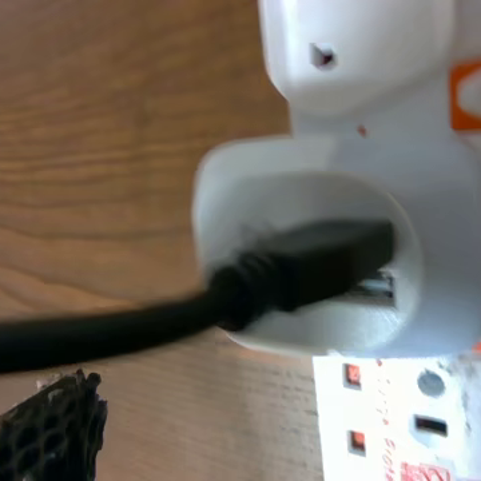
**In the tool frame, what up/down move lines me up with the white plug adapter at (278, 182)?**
up 45 millimeters

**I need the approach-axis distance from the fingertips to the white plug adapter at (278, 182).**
11 millimeters

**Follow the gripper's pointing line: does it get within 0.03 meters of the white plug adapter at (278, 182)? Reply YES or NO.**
NO

